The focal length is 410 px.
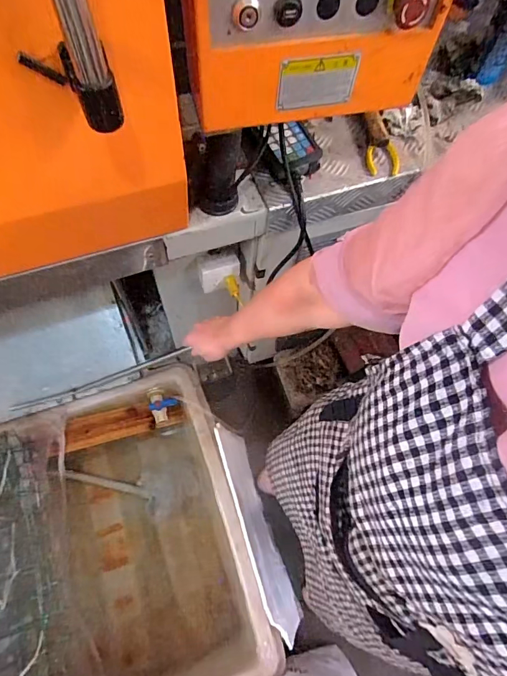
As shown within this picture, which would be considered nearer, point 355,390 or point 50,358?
point 355,390

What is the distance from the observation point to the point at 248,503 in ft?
3.907

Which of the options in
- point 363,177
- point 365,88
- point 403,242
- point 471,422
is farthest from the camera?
point 363,177

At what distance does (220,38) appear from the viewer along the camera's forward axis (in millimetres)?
431

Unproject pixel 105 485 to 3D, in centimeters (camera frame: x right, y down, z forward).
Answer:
(-44.2, 44.2, 123.3)

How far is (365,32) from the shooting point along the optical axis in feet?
1.506

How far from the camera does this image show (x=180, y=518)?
1.207m

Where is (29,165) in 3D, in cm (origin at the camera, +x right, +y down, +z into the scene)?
(-23.8, -18.3, 43.9)

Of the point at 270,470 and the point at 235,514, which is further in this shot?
the point at 235,514

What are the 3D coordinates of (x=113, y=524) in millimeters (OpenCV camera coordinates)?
(-407, 540, 1195)

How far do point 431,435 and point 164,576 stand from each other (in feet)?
3.769

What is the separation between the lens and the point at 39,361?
3.730 feet

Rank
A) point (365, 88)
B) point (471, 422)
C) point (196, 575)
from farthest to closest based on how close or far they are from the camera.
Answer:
point (196, 575) → point (365, 88) → point (471, 422)

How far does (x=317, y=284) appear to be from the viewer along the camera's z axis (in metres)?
0.426

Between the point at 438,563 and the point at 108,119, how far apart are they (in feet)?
1.382

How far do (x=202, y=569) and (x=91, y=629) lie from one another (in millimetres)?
303

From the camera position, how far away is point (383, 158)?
29.57 inches

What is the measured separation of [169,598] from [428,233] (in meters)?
1.228

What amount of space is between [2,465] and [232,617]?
73.4 centimetres

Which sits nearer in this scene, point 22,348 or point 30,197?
point 30,197

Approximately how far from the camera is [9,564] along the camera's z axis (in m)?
1.018

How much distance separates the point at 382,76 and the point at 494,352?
432mm

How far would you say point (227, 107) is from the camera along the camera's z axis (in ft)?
1.641
